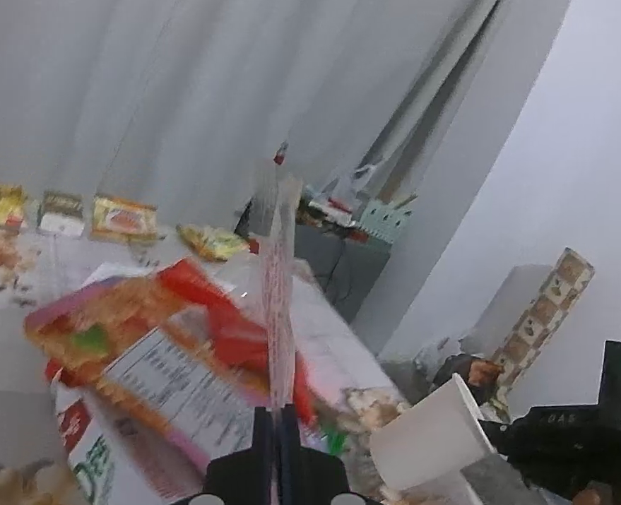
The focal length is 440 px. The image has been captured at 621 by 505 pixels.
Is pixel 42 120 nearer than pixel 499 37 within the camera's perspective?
Yes

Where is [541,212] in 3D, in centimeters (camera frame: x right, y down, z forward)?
(104.3, -20.9, 176.9)

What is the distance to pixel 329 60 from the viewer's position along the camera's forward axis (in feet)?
4.149

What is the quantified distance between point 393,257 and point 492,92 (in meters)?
0.747

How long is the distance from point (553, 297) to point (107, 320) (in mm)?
1680

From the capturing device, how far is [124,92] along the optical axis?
100.0cm

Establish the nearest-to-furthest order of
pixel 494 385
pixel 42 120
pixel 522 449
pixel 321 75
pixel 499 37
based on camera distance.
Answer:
pixel 522 449
pixel 42 120
pixel 321 75
pixel 499 37
pixel 494 385

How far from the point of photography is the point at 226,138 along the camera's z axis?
1.215m

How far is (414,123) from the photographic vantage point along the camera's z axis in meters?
1.639

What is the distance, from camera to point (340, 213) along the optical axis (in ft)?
4.968

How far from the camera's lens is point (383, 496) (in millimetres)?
319

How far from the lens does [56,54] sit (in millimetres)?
851

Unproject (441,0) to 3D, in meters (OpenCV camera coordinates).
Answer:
(0.523, -0.991, 1.432)

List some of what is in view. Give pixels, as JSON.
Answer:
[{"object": "clear plastic bag", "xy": [278, 294]}]

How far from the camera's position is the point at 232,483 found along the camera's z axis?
0.081m

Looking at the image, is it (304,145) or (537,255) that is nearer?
(304,145)

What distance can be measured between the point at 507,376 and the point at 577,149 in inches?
41.33

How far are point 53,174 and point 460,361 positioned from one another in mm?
1547
